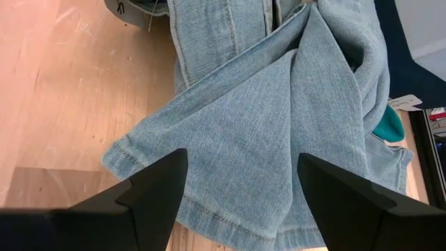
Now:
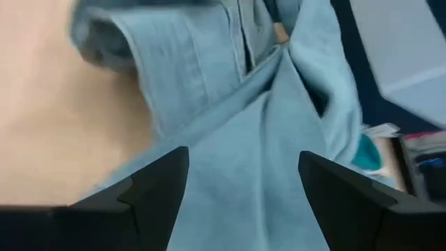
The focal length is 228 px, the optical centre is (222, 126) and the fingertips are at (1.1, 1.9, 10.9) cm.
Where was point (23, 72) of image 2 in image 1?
[46, 22]
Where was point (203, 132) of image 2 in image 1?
[228, 84]
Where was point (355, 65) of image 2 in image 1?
[384, 26]
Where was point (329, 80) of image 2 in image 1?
[363, 35]
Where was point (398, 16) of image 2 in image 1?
out of view
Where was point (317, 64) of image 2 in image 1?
[349, 19]
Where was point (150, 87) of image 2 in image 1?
[179, 33]
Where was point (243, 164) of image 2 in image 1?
[271, 117]
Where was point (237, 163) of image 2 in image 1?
[265, 116]
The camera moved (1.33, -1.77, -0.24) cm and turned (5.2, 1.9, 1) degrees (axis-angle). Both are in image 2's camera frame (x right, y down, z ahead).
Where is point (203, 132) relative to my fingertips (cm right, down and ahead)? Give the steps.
In image 1: (228, 84)
Lens distortion: small
Corrected for the turn = (228, 84) rotated by (-5.2, -1.9, -1) degrees = (220, 105)
Parallax in y = 105 - 132 = -27 px
Pixels from centre = 105 - 126 = -21 px
Depth = (focal length × move down - pixels from centre × move ahead) / parallax = (228 × (-1.77) - (-21) × (-0.24)) / (-27) = (-403.56 - 5.04) / (-27) = -408.6 / (-27) = 15.1 cm
Right of the camera = (x - centre x) × depth / focal length = (203 - 222) × 15.1 / 228 = -1.3 cm
Down from the camera = (y - centre y) × depth / focal length = (132 - 126) × 15.1 / 228 = 0.4 cm
From the fingertips = (right, down, depth) - fingertips = (-1.3, 0.4, 15.1) - (1.1, 1.9, 10.9) = (-2.4, -1.5, 4.2) cm
Between the fingers? no
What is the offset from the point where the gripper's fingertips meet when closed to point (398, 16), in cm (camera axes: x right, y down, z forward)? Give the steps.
In image 1: out of view, so can't triangulate
Depth by eye ≈ 23.8 cm
Right of the camera ≈ 18.7 cm
Down from the camera ≈ -11.6 cm
From the fingertips = (right, down, depth) - fingertips = (18.7, -11.6, 23.8) - (1.1, 1.9, 10.9) = (17.6, -13.5, 12.9) cm
Between the fingers? no
